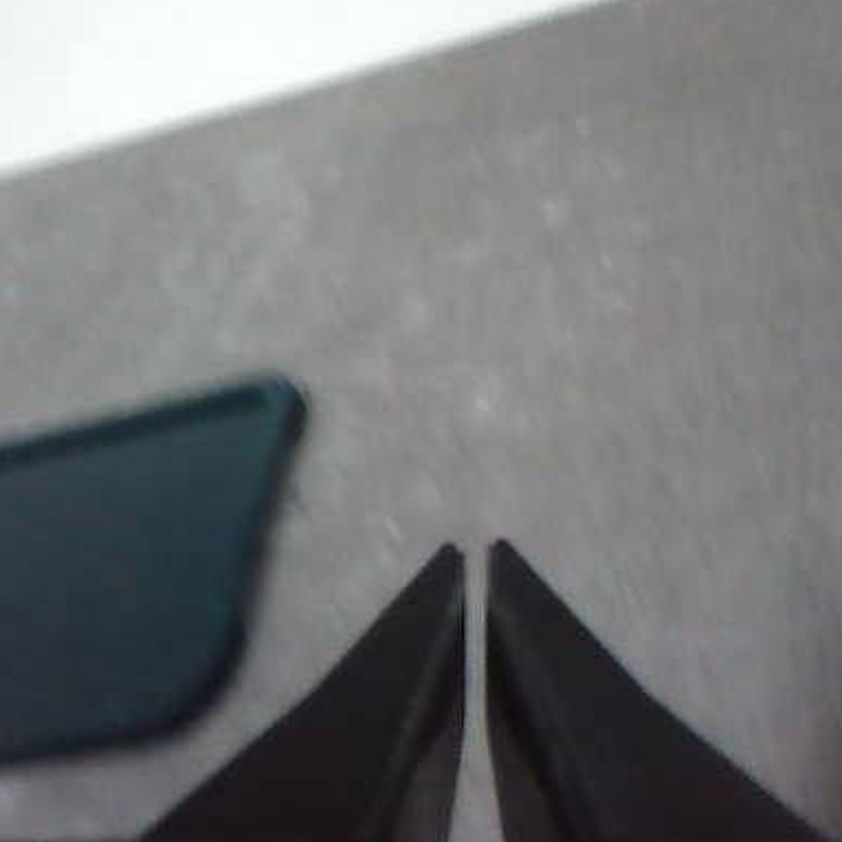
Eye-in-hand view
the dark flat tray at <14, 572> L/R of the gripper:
left
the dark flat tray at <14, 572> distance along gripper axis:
0.204 metres
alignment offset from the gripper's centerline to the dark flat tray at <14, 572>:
left by 0.167 metres, down by 0.139 metres
